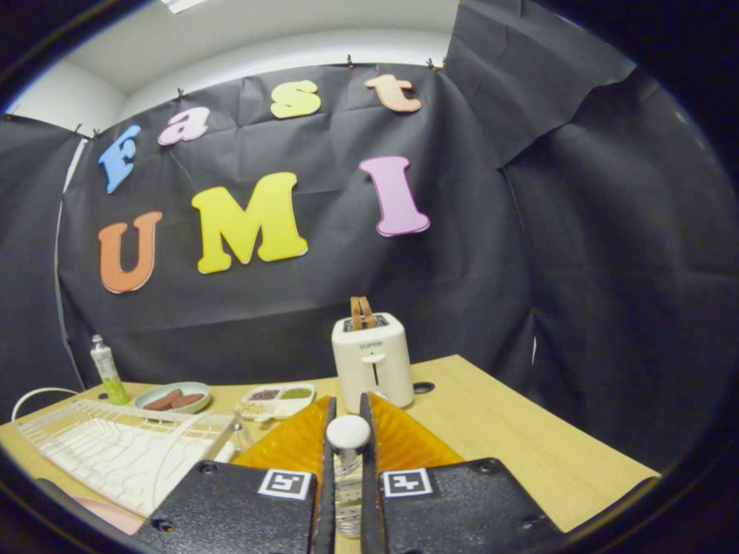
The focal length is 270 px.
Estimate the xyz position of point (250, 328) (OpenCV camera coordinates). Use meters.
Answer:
(-0.332, 0.163, 0.699)

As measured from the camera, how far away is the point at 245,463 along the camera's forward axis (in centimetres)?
6.5

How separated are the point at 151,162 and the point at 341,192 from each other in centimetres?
78.8

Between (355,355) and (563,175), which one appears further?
(563,175)

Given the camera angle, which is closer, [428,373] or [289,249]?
[428,373]

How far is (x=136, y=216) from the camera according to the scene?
0.681 meters

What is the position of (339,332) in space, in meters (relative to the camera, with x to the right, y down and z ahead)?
(-0.047, 0.103, 0.429)

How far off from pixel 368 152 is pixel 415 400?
2.629 feet

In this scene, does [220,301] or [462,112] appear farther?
[462,112]

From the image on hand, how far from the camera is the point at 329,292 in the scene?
0.731m

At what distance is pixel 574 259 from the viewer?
0.554m

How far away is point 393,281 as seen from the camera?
754 mm

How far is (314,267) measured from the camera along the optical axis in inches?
29.10

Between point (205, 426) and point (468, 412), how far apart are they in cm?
45.0

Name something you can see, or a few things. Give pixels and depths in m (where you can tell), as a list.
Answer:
- spoon (349,433)
- white toaster (372,364): 0.380 m
- plate (101,509)
- white wire dish rack (122,449)
- white cable (30,394)
- divided white snack tray (277,400): 0.471 m

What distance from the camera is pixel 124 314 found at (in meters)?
0.641

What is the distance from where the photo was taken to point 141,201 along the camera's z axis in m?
0.689

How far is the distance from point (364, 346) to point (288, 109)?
0.965 m
